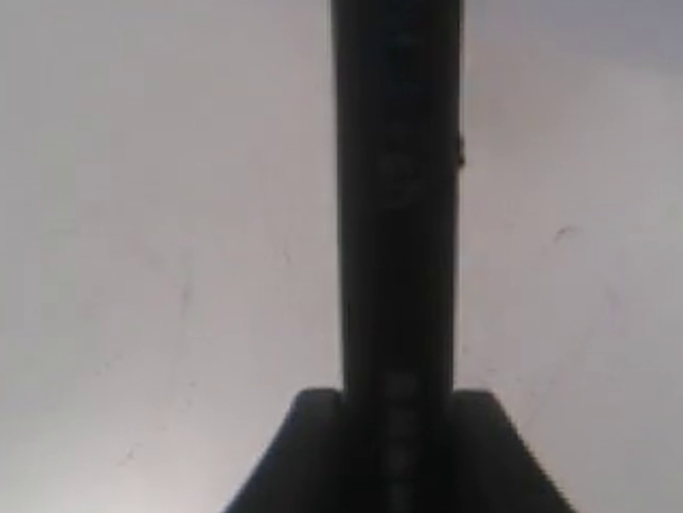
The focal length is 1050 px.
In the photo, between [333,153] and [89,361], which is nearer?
[333,153]

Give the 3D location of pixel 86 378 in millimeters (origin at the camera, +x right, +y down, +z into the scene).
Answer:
(-47, 23, 201)

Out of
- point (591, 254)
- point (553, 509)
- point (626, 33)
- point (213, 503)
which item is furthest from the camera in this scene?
point (213, 503)

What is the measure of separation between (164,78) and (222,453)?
78mm

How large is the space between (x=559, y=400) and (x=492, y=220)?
1.42 inches

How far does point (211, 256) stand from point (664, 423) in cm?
7.9

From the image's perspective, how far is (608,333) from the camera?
0.542 ft

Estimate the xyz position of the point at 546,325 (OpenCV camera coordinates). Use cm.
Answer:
(3.3, 1.1, 16.7)

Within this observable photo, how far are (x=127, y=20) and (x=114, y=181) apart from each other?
0.095ft

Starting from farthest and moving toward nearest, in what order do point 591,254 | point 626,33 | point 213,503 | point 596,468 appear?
point 213,503 > point 596,468 > point 591,254 > point 626,33

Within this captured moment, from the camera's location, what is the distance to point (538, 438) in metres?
0.181

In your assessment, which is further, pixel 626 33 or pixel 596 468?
pixel 596 468

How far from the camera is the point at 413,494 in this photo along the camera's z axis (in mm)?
94

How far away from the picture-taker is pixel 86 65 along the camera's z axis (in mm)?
162

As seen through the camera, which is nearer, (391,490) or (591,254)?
(391,490)

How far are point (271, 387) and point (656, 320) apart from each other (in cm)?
6.8

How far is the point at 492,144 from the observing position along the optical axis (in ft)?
0.497

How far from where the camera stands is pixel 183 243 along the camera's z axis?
0.579 ft

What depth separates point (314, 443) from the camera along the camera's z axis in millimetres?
99

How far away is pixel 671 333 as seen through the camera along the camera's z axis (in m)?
0.162

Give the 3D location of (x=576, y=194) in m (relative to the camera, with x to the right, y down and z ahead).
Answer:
(0.034, -0.009, 0.152)

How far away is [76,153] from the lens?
0.171 m
